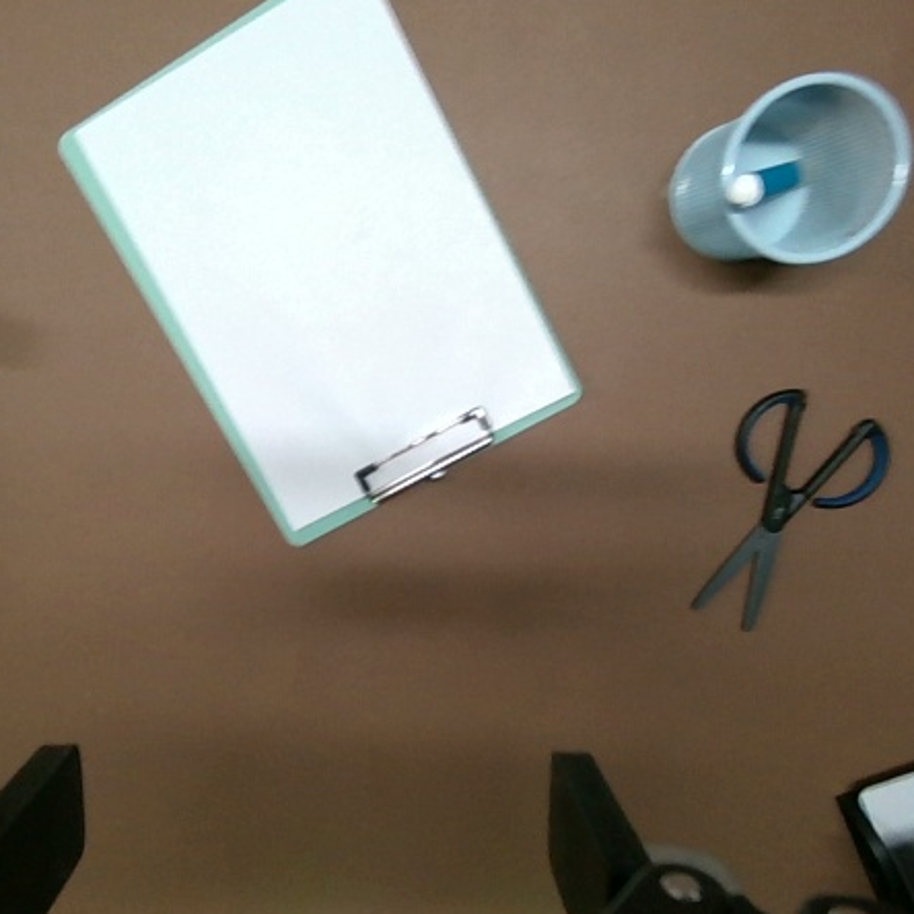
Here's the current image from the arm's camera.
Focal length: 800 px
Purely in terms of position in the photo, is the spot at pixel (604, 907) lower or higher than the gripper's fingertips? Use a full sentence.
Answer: The spot at pixel (604, 907) is lower in the photo.
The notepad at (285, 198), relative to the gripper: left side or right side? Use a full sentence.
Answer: To grasp the notepad at (285, 198), the jaws have to slide left.
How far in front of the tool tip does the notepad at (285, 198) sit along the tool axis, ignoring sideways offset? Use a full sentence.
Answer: Depth-wise, along the approach, the notepad at (285, 198) lies in front of the fingers by 37.0 centimeters.
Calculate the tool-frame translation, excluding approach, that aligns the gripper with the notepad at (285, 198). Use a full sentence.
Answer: To center the notepad at (285, 198) on the tool axis, the gripper moves 4.3 centimeters left and 19.9 centimeters up.
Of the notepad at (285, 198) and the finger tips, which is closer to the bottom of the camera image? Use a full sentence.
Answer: The finger tips are closer to the bottom edge than the notepad at (285, 198).
